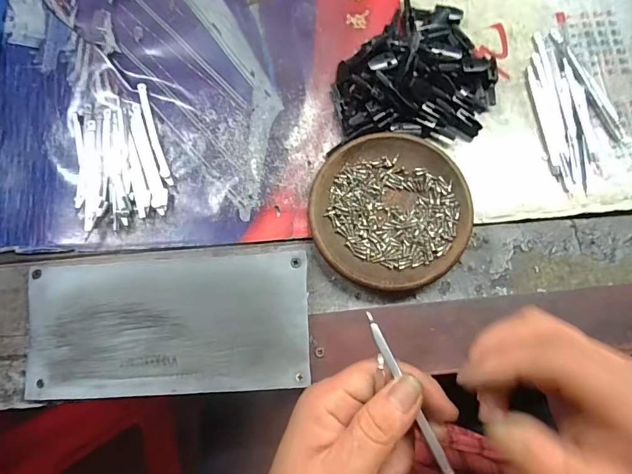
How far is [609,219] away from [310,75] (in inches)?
10.03

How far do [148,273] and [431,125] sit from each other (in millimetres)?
237

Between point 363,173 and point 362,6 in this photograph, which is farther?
point 362,6

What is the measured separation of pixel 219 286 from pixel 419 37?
0.242m

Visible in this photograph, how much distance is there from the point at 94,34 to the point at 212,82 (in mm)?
112

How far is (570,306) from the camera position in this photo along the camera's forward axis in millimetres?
291

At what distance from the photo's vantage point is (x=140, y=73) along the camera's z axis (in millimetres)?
331

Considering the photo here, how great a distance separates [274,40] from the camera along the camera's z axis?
33.3 centimetres

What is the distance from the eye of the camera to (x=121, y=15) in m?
0.342

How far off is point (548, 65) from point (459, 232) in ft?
0.532

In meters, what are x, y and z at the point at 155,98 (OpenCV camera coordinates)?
(-0.131, -0.112, 0.327)

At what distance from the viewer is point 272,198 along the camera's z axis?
310 millimetres

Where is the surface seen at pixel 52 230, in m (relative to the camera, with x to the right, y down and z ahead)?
(-0.201, -0.005, 0.308)

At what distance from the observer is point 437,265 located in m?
0.285

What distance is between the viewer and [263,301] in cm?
28.8

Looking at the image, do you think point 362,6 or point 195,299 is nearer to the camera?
point 195,299

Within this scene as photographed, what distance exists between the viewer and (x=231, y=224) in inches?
12.09

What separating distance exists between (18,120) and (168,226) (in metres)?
0.157

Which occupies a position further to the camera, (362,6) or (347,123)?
(362,6)

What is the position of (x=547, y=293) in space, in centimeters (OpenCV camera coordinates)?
(16.9, 4.1, 29.4)

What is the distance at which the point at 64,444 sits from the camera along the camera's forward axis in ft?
1.722
